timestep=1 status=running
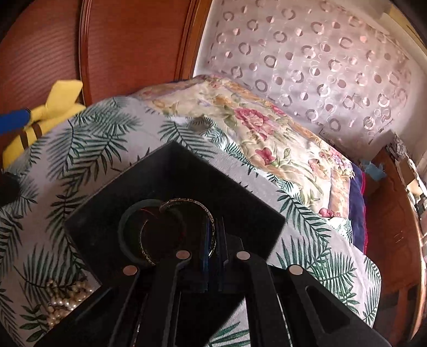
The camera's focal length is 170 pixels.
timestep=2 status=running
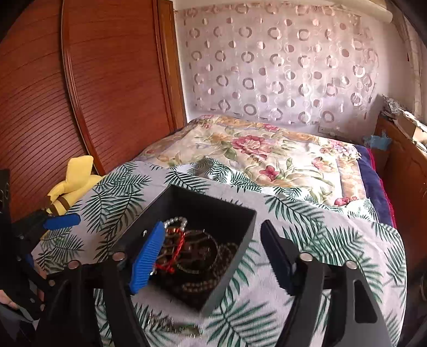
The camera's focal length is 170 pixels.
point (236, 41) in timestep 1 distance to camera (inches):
57.8
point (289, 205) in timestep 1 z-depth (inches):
8.3
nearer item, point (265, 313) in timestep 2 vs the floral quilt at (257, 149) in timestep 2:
point (265, 313) in timestep 2
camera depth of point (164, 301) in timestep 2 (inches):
5.9
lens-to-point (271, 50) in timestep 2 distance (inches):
53.6
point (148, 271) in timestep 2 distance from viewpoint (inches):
2.9
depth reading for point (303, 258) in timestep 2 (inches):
2.6
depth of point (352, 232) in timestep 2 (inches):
7.4
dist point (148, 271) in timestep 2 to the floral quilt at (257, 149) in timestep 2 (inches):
38.2
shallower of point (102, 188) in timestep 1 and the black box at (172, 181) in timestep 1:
point (102, 188) in timestep 1
